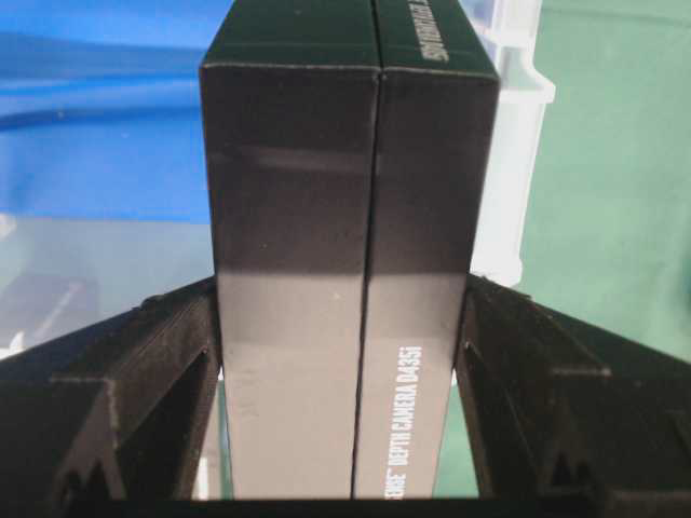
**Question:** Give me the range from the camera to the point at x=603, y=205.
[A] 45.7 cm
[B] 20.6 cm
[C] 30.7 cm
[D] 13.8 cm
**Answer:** A

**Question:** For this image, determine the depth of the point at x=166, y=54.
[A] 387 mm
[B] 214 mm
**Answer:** A

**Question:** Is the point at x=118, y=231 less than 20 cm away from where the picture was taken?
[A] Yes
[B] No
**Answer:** B

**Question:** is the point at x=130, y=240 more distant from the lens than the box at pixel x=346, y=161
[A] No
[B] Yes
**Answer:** B

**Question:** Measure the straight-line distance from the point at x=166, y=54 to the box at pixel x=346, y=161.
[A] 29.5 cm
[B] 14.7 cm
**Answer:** A

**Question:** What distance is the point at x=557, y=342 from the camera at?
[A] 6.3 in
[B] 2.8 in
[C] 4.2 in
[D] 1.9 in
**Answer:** C

